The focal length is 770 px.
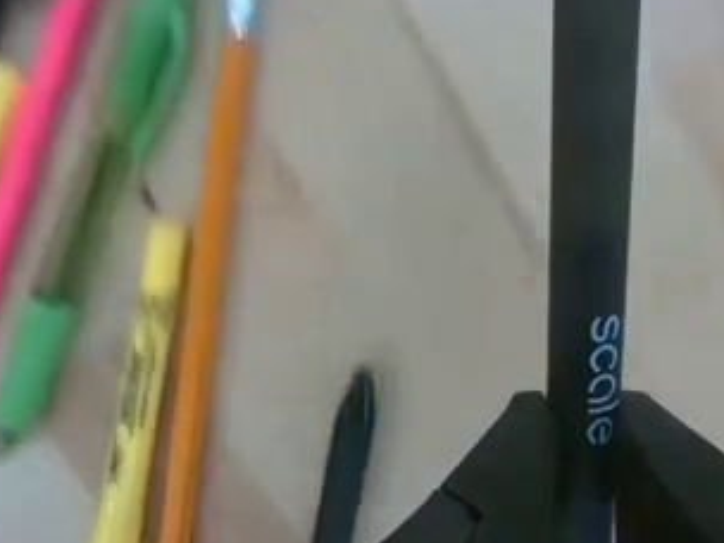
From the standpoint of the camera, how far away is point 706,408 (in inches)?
7.20

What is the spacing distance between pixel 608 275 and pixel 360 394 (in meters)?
0.119

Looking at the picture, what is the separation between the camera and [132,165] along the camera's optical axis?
19.9 centimetres

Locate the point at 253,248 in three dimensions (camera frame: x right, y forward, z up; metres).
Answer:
(-0.026, 0.198, 0.005)

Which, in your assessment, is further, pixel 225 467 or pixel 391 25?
pixel 225 467

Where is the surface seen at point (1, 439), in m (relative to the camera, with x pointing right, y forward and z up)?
(-0.089, 0.212, -0.043)

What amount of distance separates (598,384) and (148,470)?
0.480 ft

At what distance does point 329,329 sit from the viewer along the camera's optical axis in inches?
7.77

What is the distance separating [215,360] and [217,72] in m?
0.070

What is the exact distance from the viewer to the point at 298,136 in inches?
7.57

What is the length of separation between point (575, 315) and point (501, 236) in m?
0.103

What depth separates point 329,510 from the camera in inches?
7.89

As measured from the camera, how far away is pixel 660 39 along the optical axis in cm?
17.3

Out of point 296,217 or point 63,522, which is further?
point 63,522

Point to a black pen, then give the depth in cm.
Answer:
[594, 144], 8.0 cm

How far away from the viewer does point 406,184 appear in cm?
18.9

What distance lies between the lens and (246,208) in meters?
0.197

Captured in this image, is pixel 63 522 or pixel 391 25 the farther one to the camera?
pixel 63 522
